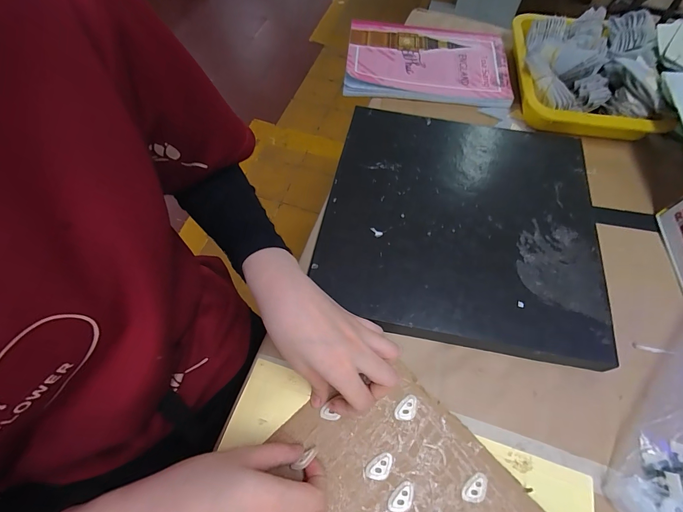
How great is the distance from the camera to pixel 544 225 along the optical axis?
38.1 cm

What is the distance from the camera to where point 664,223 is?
396 millimetres

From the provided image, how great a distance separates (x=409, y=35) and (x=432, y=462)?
1.881 feet

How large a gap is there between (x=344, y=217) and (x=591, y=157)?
357mm

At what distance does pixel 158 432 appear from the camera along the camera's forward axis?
14.54 inches

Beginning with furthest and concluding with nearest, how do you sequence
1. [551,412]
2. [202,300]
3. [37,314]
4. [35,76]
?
[202,300] > [551,412] > [37,314] > [35,76]

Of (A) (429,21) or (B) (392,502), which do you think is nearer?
(B) (392,502)

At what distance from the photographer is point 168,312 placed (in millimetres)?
288

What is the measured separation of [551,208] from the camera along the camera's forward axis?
390 millimetres

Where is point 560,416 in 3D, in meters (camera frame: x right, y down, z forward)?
(0.204, 0.149, 0.313)

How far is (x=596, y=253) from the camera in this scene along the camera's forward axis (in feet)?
1.19

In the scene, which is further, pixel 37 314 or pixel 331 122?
pixel 331 122

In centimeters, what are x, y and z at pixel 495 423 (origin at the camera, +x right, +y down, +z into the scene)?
(14.2, 15.4, 30.9)

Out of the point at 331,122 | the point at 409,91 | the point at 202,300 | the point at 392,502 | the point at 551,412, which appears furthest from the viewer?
the point at 331,122

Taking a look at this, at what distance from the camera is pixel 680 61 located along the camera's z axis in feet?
1.52

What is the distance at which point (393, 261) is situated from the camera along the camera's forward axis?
35.5 centimetres

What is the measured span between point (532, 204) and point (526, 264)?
3.27 inches

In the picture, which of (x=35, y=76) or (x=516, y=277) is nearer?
(x=35, y=76)

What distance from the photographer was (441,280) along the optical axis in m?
0.35

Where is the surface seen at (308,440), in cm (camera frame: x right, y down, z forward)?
(-2.9, 16.3, 29.7)

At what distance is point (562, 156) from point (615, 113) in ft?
0.34

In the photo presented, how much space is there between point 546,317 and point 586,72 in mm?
336

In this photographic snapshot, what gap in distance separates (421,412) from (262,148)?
4.159 feet
